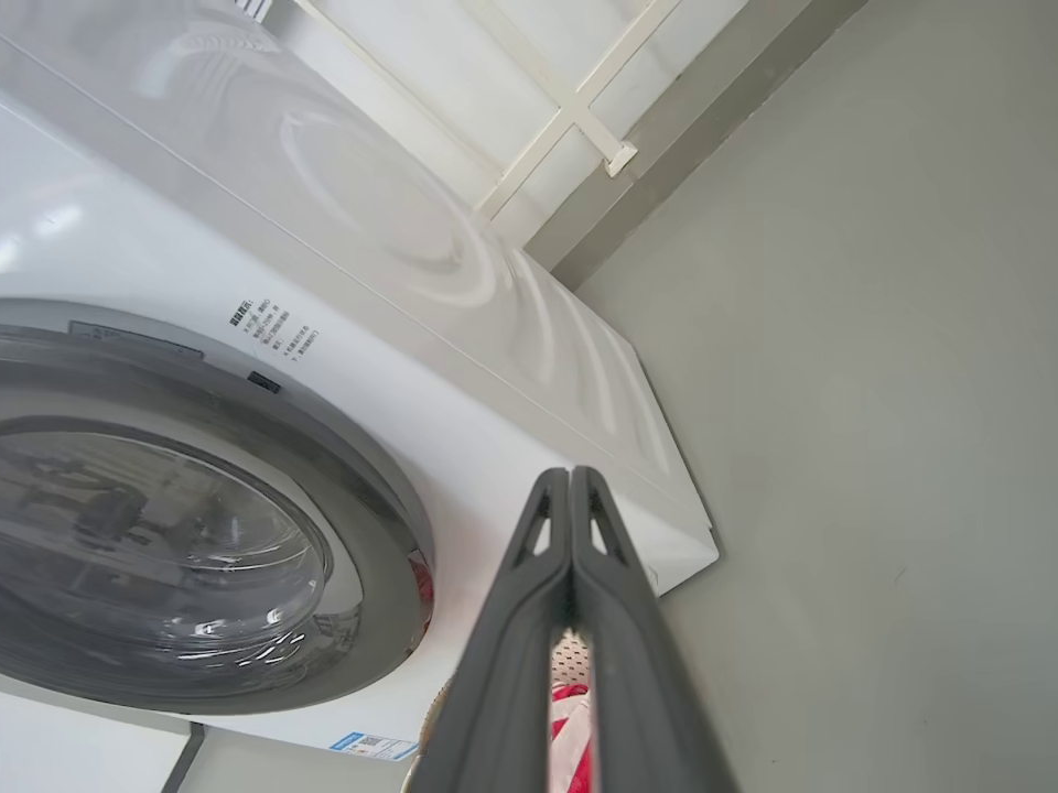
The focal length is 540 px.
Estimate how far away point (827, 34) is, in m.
0.976
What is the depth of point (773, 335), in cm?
69.1
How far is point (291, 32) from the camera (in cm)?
101.5
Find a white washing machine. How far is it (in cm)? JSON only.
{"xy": [226, 387], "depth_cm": 33.7}
